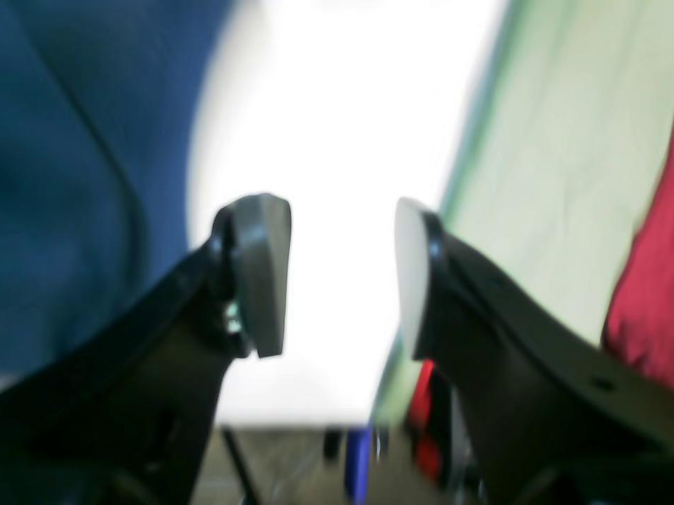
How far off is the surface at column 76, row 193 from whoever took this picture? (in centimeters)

15.9 cm

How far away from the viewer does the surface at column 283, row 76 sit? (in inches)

7.3 in

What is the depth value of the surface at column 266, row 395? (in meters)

0.228 m

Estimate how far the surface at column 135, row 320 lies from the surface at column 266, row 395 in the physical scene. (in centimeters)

17.4 cm

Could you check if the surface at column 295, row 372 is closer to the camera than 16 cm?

no

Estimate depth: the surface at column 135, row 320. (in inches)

2.8 in

